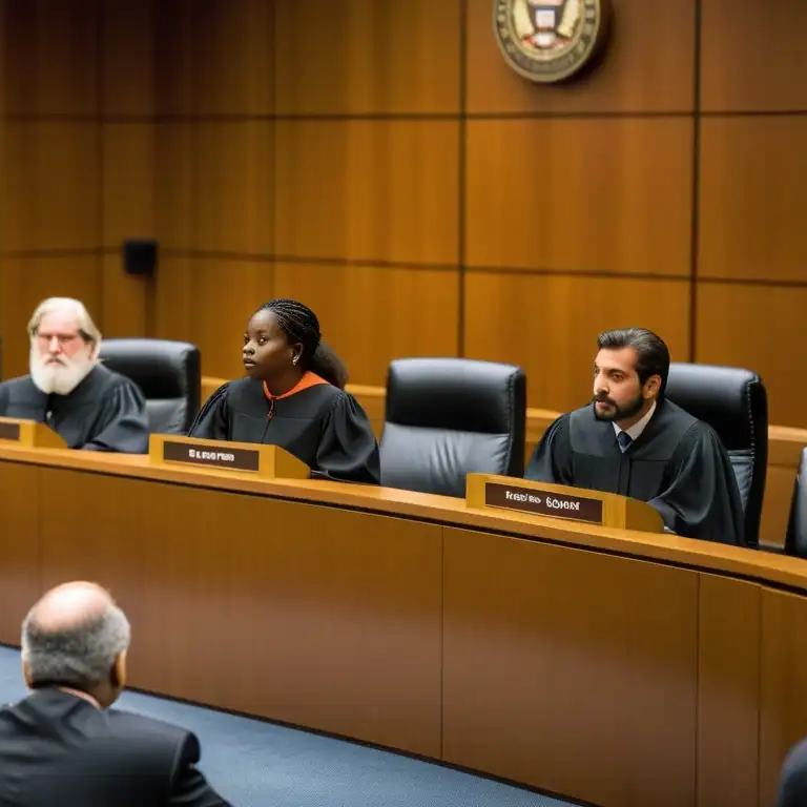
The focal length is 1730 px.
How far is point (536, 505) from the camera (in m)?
4.453
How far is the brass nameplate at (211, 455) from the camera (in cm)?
516.8
